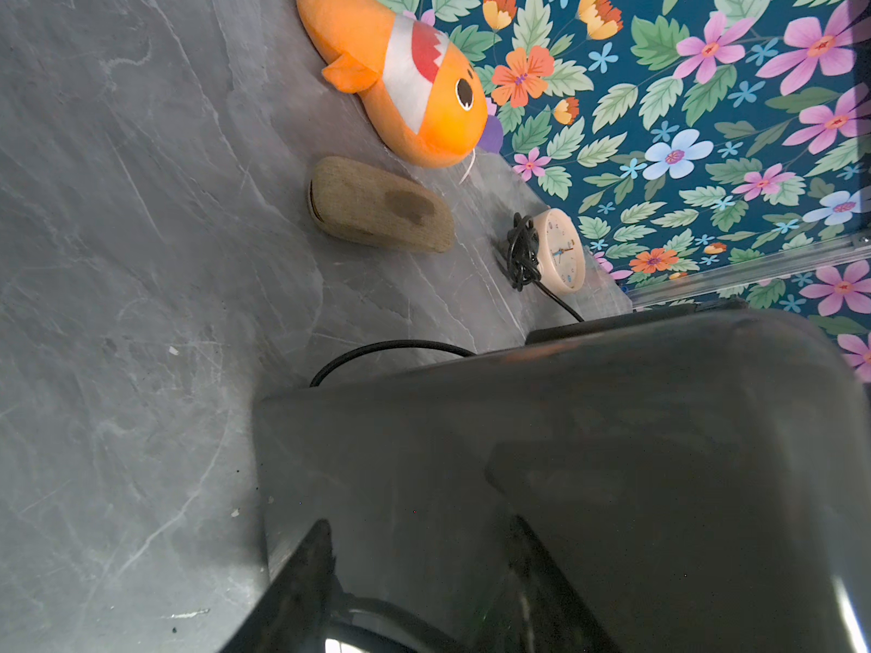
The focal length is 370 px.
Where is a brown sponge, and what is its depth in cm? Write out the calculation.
Position in the image: (369, 207)
Opposite edges: (372, 245), (393, 174)
Apparent size = √((393 - 372)² + (245 - 174)²) = 74 px
True size ≈ 6.3 cm
Distance from the camera = focal length · true size / apparent size = 370 · 6.3 / 74 = 31.5 cm
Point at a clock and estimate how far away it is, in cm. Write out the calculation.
Position in the image: (561, 257)
Opposite edges: (554, 208), (566, 293)
Apparent size = √((566 - 554)² + (293 - 208)²) = 86 px
True size ≈ 13.0 cm
Distance from the camera = focal length · true size / apparent size = 370 · 13.0 / 86 = 55.9 cm
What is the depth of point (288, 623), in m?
0.06
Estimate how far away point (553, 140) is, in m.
0.56
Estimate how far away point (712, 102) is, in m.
0.48
